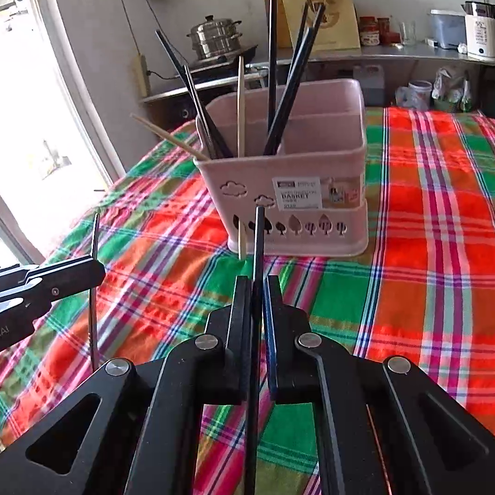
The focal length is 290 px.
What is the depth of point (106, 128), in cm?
124.3
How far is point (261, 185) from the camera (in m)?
0.24
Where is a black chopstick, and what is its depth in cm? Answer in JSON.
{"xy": [258, 244], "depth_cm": 14.3}
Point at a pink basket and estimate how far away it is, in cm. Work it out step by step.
Pixel: (302, 198)
Edge pixels: (199, 170), (365, 167)
Size in the image = sqrt((365 - 199)**2 + (170 - 167)**2) = 166 px
Actual size ~ 13.8 cm
Distance = focal length * actual size / size in the image = 290 * 13.8 / 166 = 24.1 cm
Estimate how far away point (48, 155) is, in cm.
317.4
